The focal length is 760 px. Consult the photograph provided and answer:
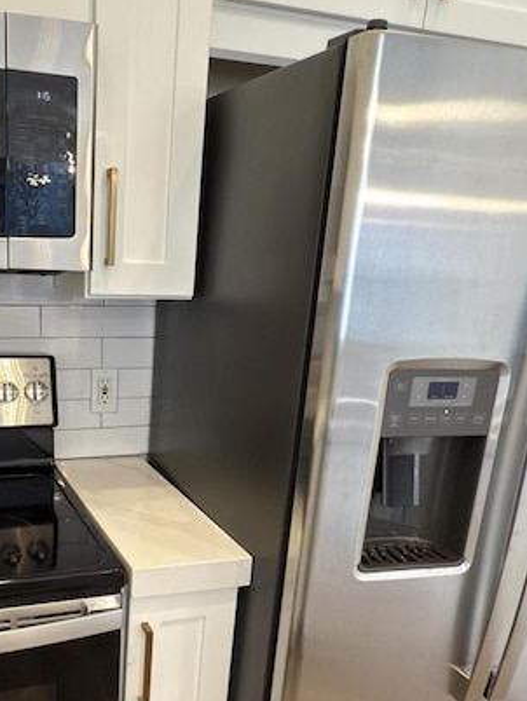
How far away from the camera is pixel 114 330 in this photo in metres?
1.83

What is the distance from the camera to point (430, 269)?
3.95 feet

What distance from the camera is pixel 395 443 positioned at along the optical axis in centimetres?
131

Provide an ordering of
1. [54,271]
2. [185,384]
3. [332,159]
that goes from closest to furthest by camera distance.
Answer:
[332,159] → [54,271] → [185,384]

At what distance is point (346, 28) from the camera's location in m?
1.68

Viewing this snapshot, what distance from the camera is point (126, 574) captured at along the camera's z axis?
126cm

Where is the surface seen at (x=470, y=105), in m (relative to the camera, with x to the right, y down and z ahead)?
(0.28, -0.33, 1.20)

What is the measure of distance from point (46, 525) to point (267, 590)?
0.45 metres

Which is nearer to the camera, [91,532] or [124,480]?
[91,532]

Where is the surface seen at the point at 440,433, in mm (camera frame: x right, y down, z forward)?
(280, 141, 1270)

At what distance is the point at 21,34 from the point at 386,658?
1218 millimetres

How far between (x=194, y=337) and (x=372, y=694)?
80 cm

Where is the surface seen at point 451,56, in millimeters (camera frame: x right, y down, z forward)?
(246, -389, 1177)

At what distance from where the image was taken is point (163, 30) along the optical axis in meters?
1.46

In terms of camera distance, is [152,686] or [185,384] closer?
[152,686]

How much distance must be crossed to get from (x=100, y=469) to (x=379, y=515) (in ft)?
2.36

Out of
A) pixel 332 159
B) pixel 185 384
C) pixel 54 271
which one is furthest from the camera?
pixel 185 384

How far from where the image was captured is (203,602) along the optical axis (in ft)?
4.40

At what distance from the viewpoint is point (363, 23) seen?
1.66m

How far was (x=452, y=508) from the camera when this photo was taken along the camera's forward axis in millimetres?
1363

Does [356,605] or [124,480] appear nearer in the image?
[356,605]

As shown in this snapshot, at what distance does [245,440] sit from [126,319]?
0.59 meters

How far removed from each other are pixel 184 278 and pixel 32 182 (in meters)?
0.35
